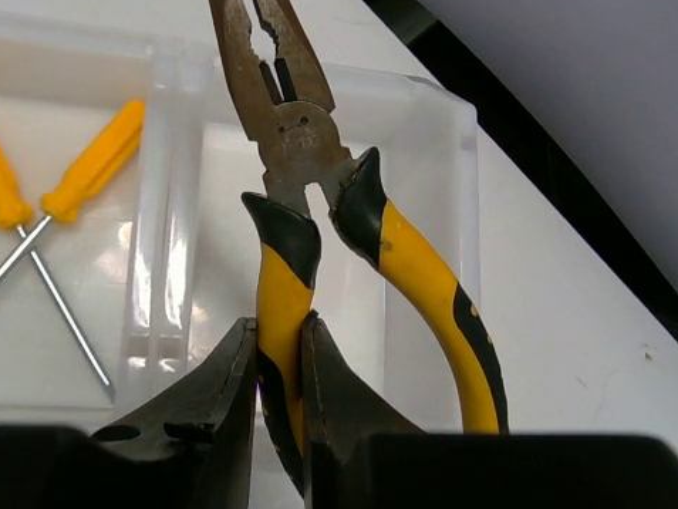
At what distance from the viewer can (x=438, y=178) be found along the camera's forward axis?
23.7cm

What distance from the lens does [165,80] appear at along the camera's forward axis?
201 mm

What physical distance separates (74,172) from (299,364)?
0.166 meters

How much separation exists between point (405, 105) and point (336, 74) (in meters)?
0.036

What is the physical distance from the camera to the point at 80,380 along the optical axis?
0.237m

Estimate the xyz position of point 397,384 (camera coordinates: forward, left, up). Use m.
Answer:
(0.260, -0.027, -0.061)

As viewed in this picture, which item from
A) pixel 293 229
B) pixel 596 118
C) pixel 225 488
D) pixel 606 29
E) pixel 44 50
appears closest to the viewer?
pixel 225 488

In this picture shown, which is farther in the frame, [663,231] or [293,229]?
[663,231]

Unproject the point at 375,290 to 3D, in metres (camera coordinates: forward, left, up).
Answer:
(0.288, -0.019, -0.019)

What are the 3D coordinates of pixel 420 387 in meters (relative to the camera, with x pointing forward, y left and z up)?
(0.237, -0.034, -0.056)

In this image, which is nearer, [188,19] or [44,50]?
[44,50]

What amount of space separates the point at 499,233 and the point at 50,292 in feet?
0.773

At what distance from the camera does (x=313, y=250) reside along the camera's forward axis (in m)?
0.131

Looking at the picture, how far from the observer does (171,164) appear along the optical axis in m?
0.195

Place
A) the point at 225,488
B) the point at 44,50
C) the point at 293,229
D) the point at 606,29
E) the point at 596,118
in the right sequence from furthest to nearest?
the point at 596,118, the point at 606,29, the point at 44,50, the point at 293,229, the point at 225,488

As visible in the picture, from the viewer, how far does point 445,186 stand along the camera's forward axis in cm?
23.2

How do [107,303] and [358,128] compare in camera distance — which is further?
[358,128]

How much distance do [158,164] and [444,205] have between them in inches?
4.46

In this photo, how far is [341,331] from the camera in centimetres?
27.9

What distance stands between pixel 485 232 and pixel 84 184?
21.1 cm

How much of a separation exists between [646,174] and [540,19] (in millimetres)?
103

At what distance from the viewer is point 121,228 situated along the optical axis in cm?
25.7

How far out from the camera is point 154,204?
19.0 centimetres
